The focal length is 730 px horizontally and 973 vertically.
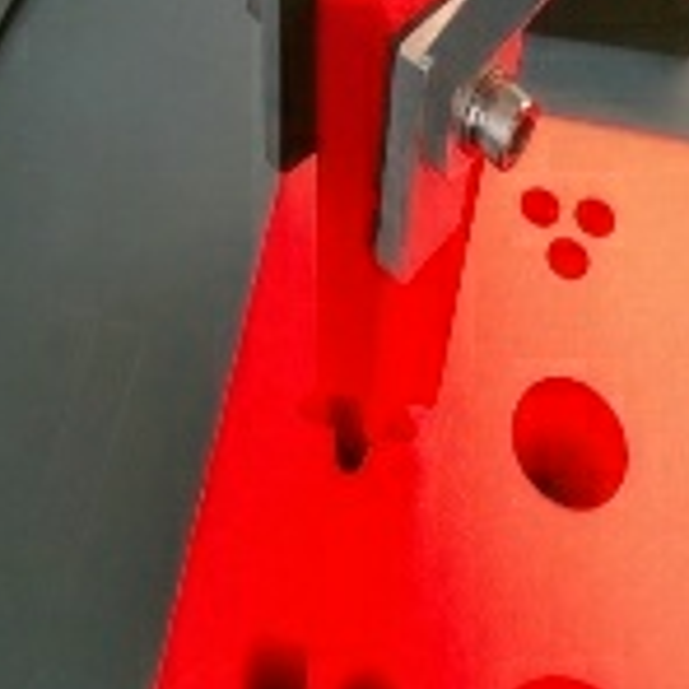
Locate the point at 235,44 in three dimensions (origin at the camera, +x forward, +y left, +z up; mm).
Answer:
(383, 58, 120)

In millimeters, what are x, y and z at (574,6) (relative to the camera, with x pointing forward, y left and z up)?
(383, -120, 133)

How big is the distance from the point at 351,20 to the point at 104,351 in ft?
0.65

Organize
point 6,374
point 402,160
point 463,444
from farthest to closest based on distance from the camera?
point 6,374
point 463,444
point 402,160

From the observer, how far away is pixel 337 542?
211 mm

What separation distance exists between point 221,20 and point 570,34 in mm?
188

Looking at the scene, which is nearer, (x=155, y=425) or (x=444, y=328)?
(x=444, y=328)

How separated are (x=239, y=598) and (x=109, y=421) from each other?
0.347ft

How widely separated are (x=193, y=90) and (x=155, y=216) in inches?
2.59

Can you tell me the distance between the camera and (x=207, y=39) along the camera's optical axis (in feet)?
1.26

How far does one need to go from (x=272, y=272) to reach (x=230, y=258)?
0.07m

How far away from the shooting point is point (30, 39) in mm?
380

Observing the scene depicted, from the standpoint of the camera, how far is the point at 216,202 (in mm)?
333

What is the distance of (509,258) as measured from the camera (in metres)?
0.26

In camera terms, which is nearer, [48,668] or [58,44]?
[48,668]

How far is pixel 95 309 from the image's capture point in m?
0.30

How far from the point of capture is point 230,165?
34.4cm

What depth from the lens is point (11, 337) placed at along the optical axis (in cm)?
29.7

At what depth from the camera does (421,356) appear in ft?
0.60

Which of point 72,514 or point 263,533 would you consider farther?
point 72,514

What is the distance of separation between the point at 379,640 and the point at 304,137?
4.19 inches

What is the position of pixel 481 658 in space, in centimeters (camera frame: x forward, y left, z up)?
(19.8, -3.7, -6.3)

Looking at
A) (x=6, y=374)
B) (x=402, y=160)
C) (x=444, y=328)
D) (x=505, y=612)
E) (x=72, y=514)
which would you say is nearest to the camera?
(x=402, y=160)
